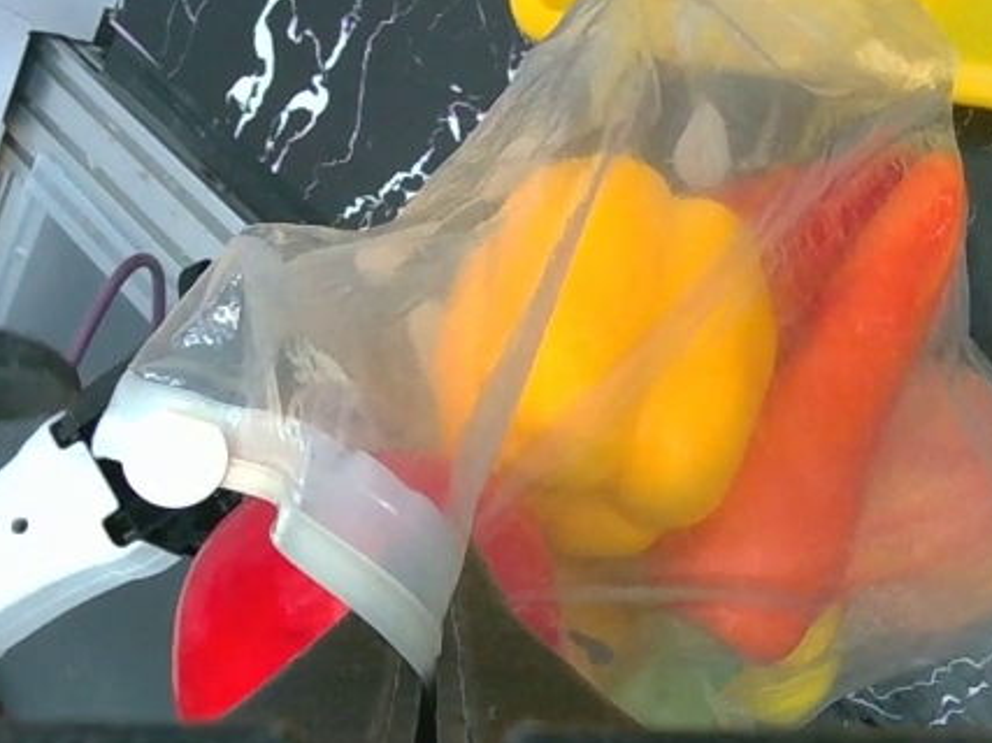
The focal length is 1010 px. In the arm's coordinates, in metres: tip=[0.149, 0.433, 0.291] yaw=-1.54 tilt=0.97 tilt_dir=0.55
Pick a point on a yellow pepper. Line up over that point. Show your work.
Yellow pepper: at (623, 358)
Going straight down, the gripper lands at: (869, 417)
Error right in the picture ≈ 0.012 m, after correcting for the viewing angle (in raw pixels, the point is left of the landing spot)
Error up in the picture ≈ 0.027 m
Picture right, in the arm's axes = (cos(yaw), sin(yaw)) = (cos(-1.54), sin(-1.54)) = (0.031, -1.000)
Picture up, in the arm's axes = (-sin(yaw), cos(yaw)) = (1.000, 0.031)
Move = error right · picture right + error up · picture up = 0.012 · (0.031, -1.000) + 0.027 · (1.000, 0.031) = (0.027, -0.011) m
Target = tip + move = (0.149, 0.433) + (0.027, -0.011) = (0.176, 0.422) m
Distance to move = √(0.027² + (-0.011)²) = 0.029 m
Lined up to begin with (within 0.02 m)? 0.029 ≥ 0.02, so no
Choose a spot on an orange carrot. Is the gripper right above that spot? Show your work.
Orange carrot: at (830, 405)
Going straight down, the gripper lands at: (869, 417)
Error right in the picture ≈ 0.034 m, after correcting for the viewing angle (in raw pixels, the point is left of the landing spot)
Error up in the picture ≈ 0.016 m
Picture right, in the arm's axes = (cos(yaw), sin(yaw)) = (cos(-1.54), sin(-1.54)) = (0.031, -1.000)
Picture up, in the arm's axes = (-sin(yaw), cos(yaw)) = (1.000, 0.031)
Move = error right · picture right + error up · picture up = 0.034 · (0.031, -1.000) + 0.016 · (1.000, 0.031) = (0.017, -0.034) m
Target = tip + move = (0.149, 0.433) + (0.017, -0.034) = (0.166, 0.399) m
Distance to move = √(0.017² + (-0.034)²) = 0.038 m
Lined up (within 0.02 m)? 0.038 ≥ 0.02, so no
